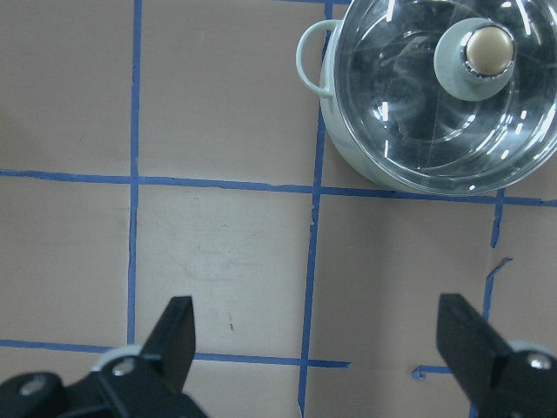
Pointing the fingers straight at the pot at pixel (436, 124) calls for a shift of 15.1 centimeters to the right and 6.9 centimeters up.
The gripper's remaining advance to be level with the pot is 32.2 centimeters.
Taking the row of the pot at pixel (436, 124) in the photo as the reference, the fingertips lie below it.
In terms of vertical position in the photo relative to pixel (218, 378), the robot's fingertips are further up.
